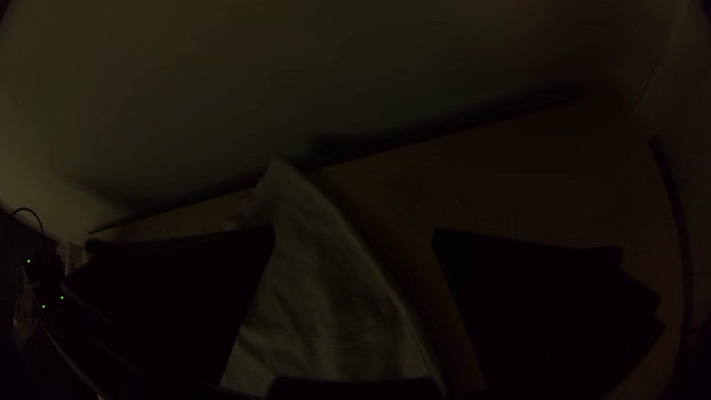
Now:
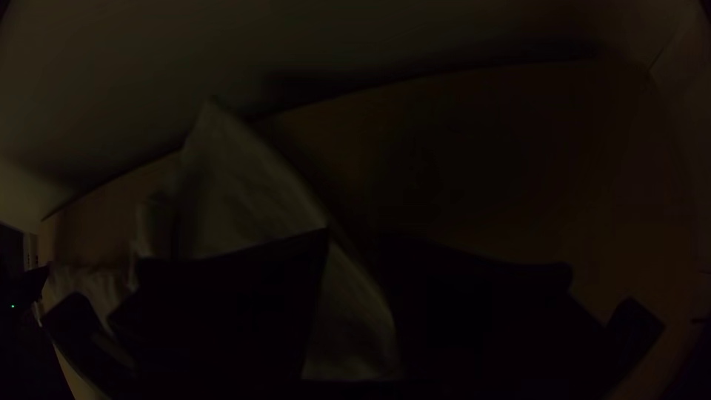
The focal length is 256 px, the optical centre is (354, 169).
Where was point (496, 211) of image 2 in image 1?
[452, 227]
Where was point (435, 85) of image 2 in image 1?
[419, 150]
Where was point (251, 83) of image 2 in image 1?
[304, 147]
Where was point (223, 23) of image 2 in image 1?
[288, 113]
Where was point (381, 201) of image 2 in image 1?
[383, 221]
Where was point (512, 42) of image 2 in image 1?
[484, 106]
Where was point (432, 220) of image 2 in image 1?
[412, 232]
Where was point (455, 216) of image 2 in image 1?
[426, 230]
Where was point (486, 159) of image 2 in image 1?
[448, 196]
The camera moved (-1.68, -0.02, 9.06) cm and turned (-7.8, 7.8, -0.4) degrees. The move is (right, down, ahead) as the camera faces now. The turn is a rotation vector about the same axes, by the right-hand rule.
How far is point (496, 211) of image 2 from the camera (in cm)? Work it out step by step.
Match in image 1: (452, 227)
Lens distortion: too large to triangulate
Estimated depth ≈ 10.5 cm
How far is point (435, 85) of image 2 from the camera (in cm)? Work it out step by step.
Match in image 1: (419, 150)
Lens distortion: small
Without the rotation = (419, 150) rotated by (7.8, -7.8, 0.4) degrees = (384, 116)
Disparity in x = 384 − 435 = -51 px
Pixels from centre = 384 − 354 = 30 px
Depth = (focal length × move right − pixels from centre × move ahead) ÷ disparity = (256 × (-1.68) − 30 × 9.06) ÷ (-51) = (-430.08 − 271.8) ÷ (-51) = -701.88 ÷ (-51) = 13.8 cm
